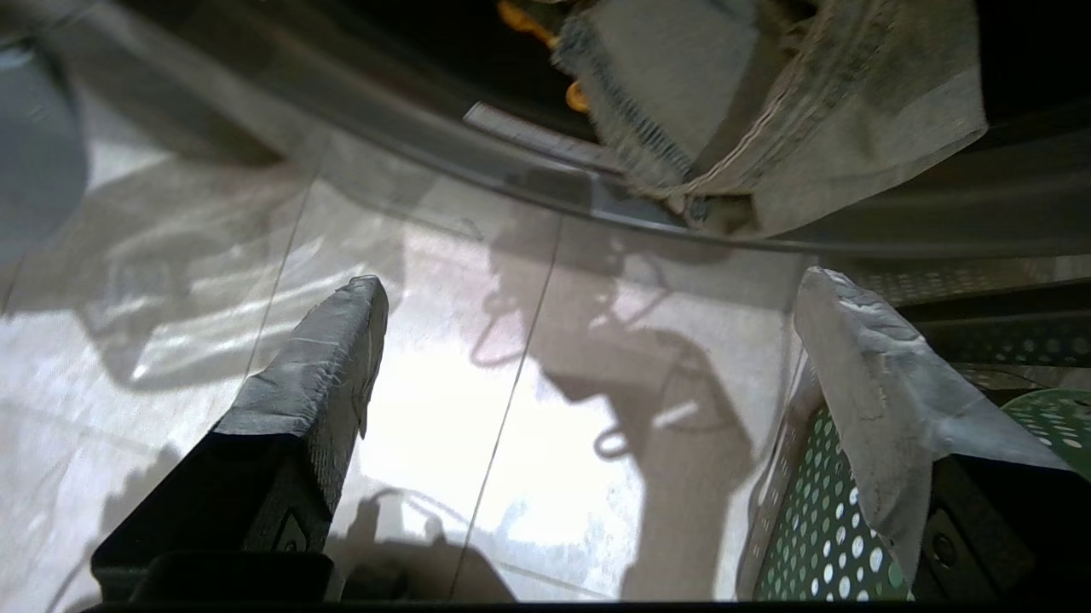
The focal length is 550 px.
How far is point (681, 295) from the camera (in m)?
0.728
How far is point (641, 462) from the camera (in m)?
0.707
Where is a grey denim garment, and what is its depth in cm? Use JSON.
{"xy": [778, 105], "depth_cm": 20.8}
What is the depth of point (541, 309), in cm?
72.7
